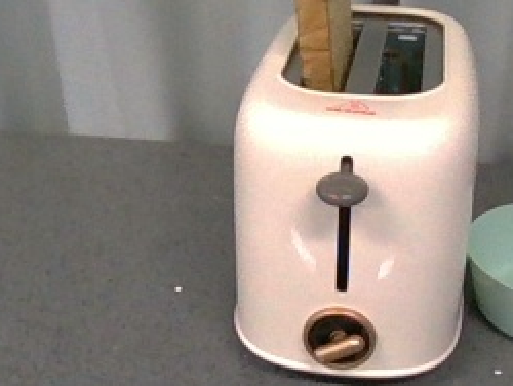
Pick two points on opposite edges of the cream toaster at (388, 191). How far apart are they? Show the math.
Actual span ≈ 12.2 cm
Opposite edges: (234, 191), (472, 191)
Span in the image = 472 - 234 = 238 px
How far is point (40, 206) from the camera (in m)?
0.655
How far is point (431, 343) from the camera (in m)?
0.455
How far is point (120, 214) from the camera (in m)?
0.647
